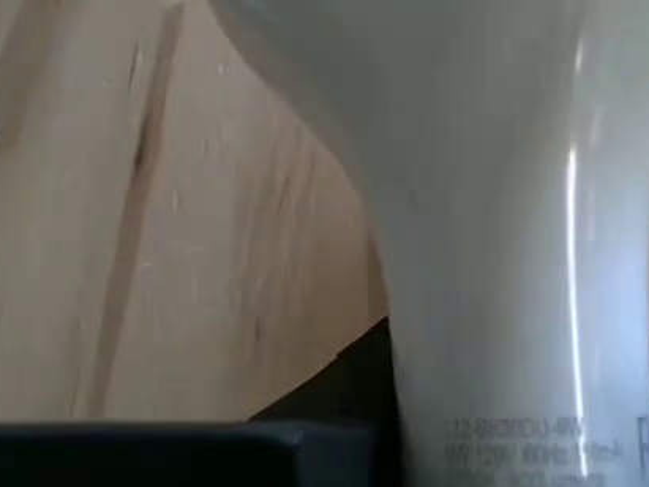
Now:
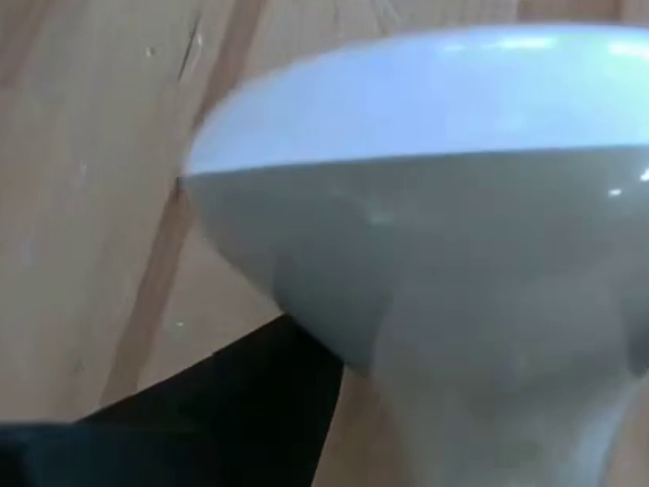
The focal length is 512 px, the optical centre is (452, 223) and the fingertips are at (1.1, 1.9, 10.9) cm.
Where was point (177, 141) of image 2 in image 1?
[133, 132]
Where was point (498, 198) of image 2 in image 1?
out of view
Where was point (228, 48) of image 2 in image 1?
[160, 57]
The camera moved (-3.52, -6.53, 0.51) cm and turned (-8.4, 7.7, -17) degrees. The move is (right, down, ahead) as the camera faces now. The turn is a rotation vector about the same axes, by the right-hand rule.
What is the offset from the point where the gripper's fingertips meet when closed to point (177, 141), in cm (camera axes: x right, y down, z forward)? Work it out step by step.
In image 1: (133, 132)
Lens distortion: small
Without the rotation = (133, 132) rotated by (8.4, -7.7, 17) degrees = (68, -77)
Disparity in y = -77 - 141 = -218 px
Pixels from centre = -77 - 223 = -300 px
Depth = (focal length × move down - pixels from centre × move ahead) / disparity = (512 × (-6.53) - (-300) × 0.51) / (-218) = (-3343.36 - (-153)) / (-218) = -3190.36 / (-218) = 14.6 cm
Right of the camera = (x - centre x) × depth / focal length = (177 - 452) × 14.6 / 512 = -7.8 cm
Down from the camera = (y - centre y) × depth / focal length = (141 - 223) × 14.6 / 512 = -2.3 cm
Offset = (right, down, depth) - fingertips = (-7.8, -2.3, 14.6) - (1.1, 1.9, 10.9) = (-8.9, -4.2, 3.7) cm
Between the fingers? no
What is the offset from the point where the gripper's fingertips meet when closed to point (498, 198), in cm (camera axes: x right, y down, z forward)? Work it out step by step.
In image 1: out of view, so can't triangulate
Estimated depth ≈ 6.4 cm
Right of the camera = (x - centre x) × depth / focal length = (498 - 452) × 6.4 / 512 = 0.6 cm
Down from the camera = (y - centre y) × depth / focal length = (198 - 223) × 6.4 / 512 = -0.3 cm
Offset = (right, down, depth) - fingertips = (0.6, -0.3, 6.4) - (1.1, 1.9, 10.9) = (-0.5, -2.2, -4.5) cm
Between the fingers? no
